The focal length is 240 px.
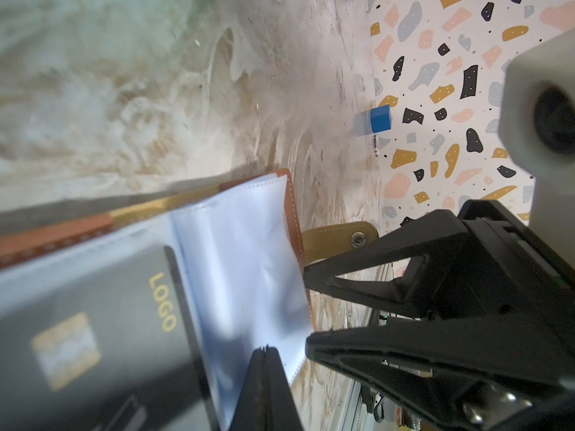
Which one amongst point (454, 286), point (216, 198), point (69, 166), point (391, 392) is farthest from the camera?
point (454, 286)

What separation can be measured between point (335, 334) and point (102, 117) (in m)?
0.11

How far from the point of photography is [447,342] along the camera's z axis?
0.292ft

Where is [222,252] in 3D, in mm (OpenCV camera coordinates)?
(-24, 13, 84)

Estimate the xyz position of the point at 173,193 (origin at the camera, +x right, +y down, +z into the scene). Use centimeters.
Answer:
(-3.8, -0.7, 7.7)

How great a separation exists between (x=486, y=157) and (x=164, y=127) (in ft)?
2.17

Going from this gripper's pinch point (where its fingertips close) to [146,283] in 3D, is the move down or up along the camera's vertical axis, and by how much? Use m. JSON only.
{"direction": "up", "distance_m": 0.037}

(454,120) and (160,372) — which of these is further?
(454,120)

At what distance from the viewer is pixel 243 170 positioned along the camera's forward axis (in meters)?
0.11

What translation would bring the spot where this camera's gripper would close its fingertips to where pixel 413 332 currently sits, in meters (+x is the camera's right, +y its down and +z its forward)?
(0.056, -0.012, 0.002)

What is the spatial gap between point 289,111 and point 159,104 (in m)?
0.10

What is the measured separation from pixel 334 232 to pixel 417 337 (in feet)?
0.22

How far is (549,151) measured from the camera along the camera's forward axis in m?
0.08

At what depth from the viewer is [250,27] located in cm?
12.3

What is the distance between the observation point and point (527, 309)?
9.3 centimetres

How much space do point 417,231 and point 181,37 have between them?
13.0 centimetres

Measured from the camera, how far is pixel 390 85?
58.0 centimetres

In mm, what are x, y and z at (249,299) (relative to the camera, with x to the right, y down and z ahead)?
(-16, 32, 95)

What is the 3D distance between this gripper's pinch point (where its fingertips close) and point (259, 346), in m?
0.007

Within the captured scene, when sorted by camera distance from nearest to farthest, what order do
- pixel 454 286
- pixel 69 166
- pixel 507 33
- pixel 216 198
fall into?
pixel 69 166
pixel 216 198
pixel 454 286
pixel 507 33

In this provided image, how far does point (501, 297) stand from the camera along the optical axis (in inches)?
4.07

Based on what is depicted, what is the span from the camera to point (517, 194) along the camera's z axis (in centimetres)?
54.6

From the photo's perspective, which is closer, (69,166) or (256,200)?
(69,166)

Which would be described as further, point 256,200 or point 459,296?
point 459,296

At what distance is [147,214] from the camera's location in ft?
0.22

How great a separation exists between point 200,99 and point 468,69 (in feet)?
2.06

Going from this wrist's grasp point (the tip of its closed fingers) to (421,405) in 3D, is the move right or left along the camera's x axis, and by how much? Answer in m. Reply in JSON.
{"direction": "right", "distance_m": 0.067}
